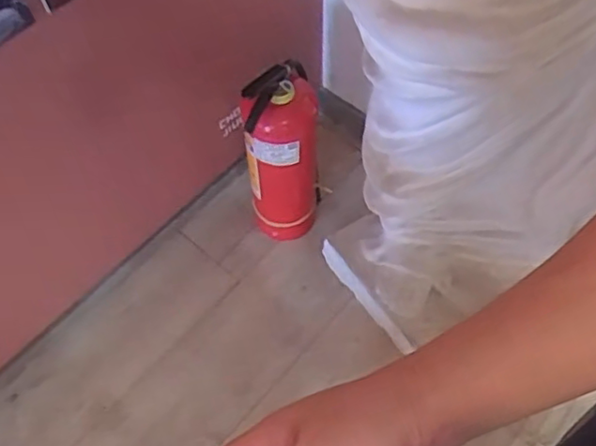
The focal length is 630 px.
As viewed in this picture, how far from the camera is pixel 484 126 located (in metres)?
0.731

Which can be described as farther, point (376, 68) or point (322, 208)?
point (322, 208)

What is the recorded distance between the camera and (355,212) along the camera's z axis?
147.1 cm

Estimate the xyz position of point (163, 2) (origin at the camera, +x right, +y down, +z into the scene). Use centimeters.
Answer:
(-22.3, -36.8, 106.7)

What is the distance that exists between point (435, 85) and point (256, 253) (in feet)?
2.684

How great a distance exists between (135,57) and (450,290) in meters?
0.741

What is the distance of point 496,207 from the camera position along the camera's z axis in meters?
0.995

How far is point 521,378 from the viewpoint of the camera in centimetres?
31.6

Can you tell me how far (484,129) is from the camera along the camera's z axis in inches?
29.06

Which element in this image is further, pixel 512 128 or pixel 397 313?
pixel 397 313

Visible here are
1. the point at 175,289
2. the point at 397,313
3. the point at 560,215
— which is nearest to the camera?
the point at 560,215

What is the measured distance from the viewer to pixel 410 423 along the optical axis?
0.303m

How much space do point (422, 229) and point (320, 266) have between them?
11.48 inches

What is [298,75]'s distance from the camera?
1.062 metres

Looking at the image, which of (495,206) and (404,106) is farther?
(495,206)

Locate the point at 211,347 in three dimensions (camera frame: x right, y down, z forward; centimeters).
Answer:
(-17.1, 24.7, 126.5)

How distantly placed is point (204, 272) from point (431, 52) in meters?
0.890

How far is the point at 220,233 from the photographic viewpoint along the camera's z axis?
1.402 m

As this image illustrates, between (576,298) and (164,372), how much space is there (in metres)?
1.028

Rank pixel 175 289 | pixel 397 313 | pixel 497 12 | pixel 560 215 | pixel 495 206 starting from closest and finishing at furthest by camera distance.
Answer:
1. pixel 497 12
2. pixel 560 215
3. pixel 495 206
4. pixel 397 313
5. pixel 175 289

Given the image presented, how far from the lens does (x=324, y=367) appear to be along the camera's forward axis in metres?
1.251

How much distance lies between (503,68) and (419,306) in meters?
0.690

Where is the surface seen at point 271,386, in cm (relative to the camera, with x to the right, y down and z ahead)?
(-5.1, 31.8, 123.5)
